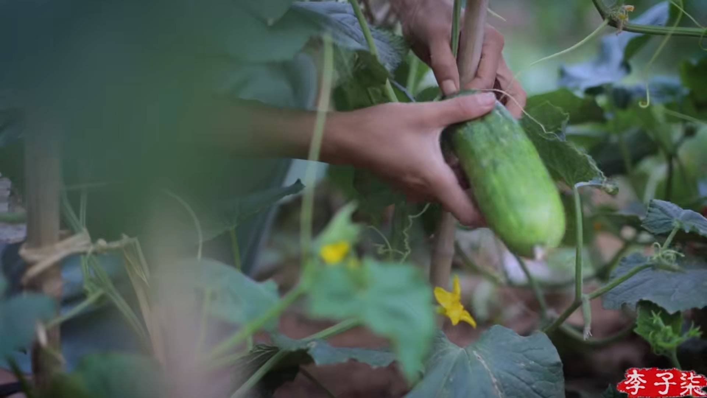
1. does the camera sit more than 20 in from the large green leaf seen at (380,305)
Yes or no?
yes
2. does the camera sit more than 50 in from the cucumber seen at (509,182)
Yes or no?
no
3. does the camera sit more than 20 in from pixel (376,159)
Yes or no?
yes
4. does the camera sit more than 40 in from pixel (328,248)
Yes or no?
no
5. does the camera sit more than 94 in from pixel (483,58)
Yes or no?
no
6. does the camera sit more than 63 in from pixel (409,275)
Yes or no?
no
